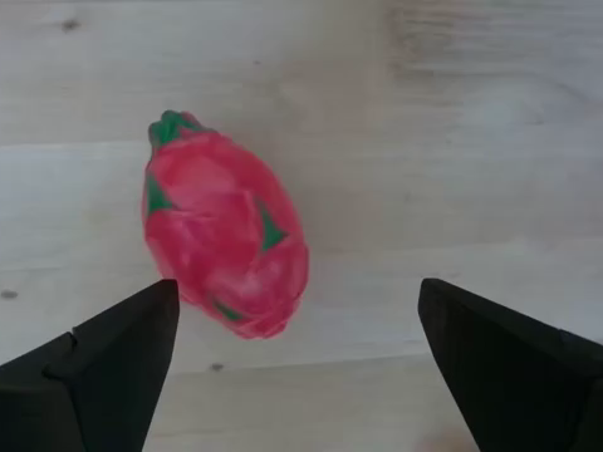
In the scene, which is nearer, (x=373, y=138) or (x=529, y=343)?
(x=529, y=343)

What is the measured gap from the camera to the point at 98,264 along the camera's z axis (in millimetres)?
148

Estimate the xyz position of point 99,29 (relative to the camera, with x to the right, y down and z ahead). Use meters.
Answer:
(-0.070, -0.068, 0.134)

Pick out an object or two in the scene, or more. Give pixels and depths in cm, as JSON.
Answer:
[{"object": "red toy dragon fruit", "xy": [226, 242], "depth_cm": 11.1}]

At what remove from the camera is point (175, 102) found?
0.142m

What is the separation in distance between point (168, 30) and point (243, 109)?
3.7 centimetres

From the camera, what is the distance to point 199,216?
0.364ft

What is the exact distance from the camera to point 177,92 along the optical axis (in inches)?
5.59

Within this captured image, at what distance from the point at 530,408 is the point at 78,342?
0.078 meters

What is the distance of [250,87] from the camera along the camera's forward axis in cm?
14.6

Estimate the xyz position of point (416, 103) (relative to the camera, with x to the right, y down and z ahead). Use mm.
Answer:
(43, -46, 157)

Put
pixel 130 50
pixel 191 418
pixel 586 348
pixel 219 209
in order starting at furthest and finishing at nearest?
pixel 191 418
pixel 130 50
pixel 219 209
pixel 586 348

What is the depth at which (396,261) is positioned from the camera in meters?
0.166

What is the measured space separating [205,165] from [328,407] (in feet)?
0.388

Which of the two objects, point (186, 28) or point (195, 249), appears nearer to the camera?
point (195, 249)

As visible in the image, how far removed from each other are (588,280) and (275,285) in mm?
145

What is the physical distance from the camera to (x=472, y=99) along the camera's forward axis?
0.160m

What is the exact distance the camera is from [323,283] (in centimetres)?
16.3
